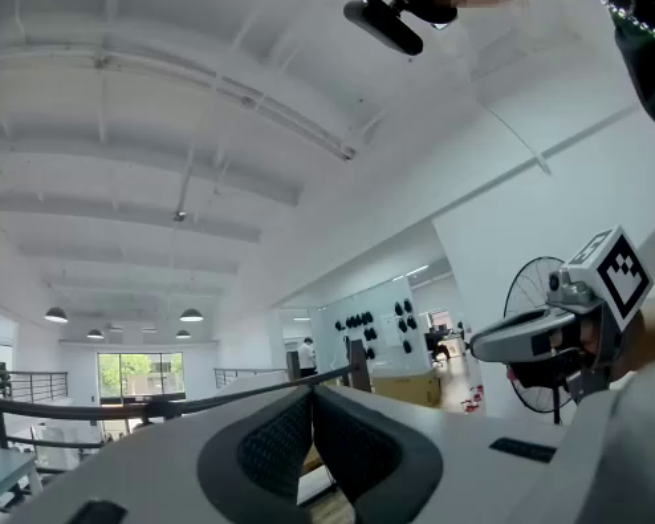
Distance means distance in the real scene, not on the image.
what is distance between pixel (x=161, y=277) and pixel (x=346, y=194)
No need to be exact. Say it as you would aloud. five hundred six centimetres
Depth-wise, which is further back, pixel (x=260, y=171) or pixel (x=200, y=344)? pixel (x=200, y=344)
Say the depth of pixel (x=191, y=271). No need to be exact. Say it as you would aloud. four hundred twenty-seven centimetres
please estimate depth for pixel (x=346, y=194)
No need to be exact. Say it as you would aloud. two hundred forty-nine centimetres
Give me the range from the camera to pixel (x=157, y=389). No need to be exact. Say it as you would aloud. three hundred seventy-nine centimetres
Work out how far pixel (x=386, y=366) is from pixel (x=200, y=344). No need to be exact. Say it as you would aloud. five hundred forty-one centimetres
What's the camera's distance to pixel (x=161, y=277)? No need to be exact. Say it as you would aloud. four hundred twenty-five centimetres
